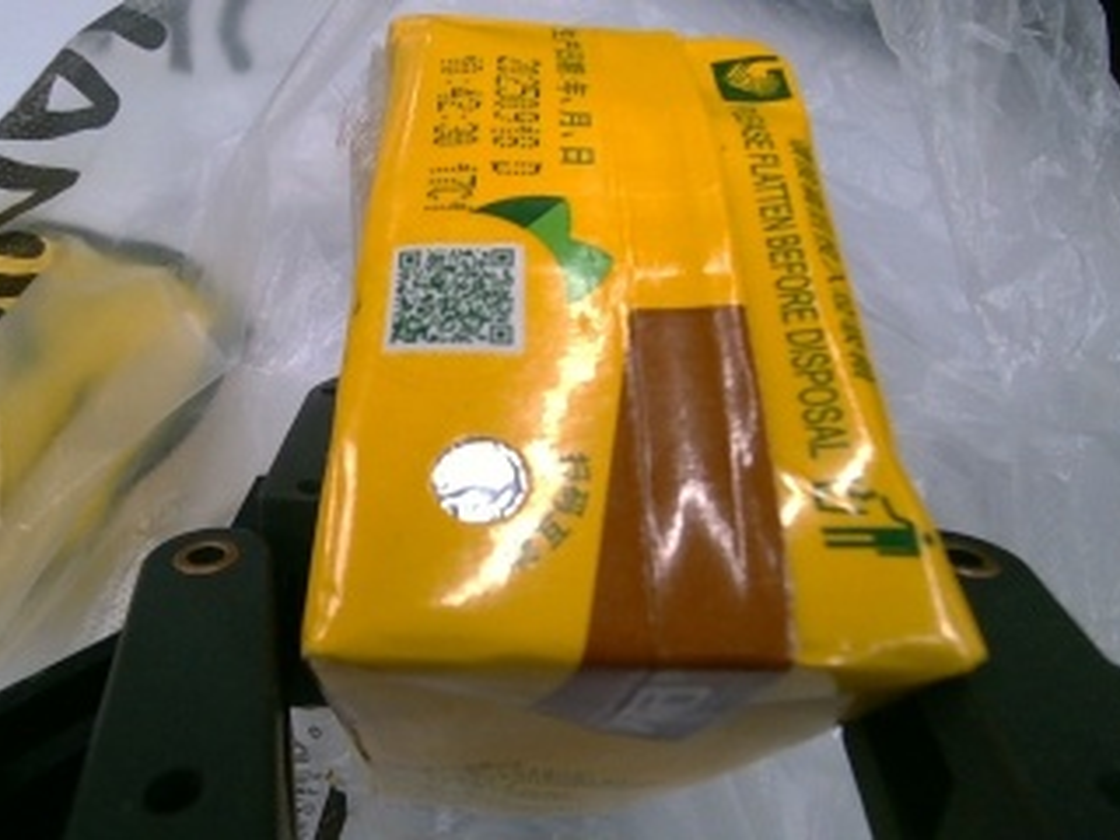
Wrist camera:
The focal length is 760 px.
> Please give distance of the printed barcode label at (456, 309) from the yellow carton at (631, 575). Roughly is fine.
roughly 1 inch
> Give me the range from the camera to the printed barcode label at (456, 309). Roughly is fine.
The depth is 3 inches.
